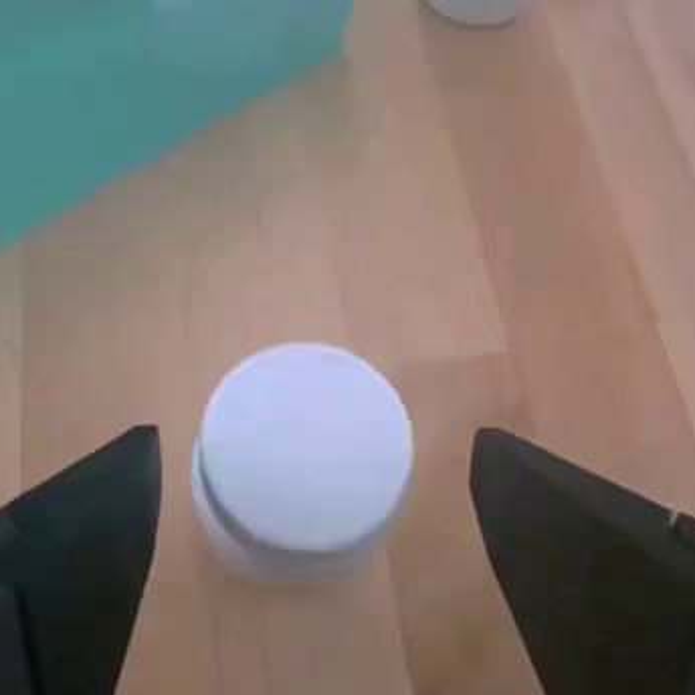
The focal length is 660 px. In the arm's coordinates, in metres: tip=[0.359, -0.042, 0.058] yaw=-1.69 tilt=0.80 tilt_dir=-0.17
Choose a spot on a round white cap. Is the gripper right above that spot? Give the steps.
Round white cap: at (308, 435)
Spot straight below the gripper: (318, 477)
Error right in the picture ≈ -0.003 m
Error up in the picture ≈ 0.006 m
Picture right, in the arm's axes = (cos(yaw), sin(yaw)) = (cos(-1.69), sin(-1.69)) = (-0.119, -0.993)
Picture up, in the arm's axes = (-sin(yaw), cos(yaw)) = (0.993, -0.119)
Move = error right * picture right + error up * picture up = -0.003 * (-0.119, -0.993) + 0.006 * (0.993, -0.119) = (0.006, 0.002) m
Target = tip + move = (0.359, -0.042) + (0.006, 0.002) = (0.365, -0.040) m
Length of the move = sqrt(0.006^2 + 0.002^2) = 0.006 m
Lined up (within 0.02 m)? 0.006 < 0.02, so yes
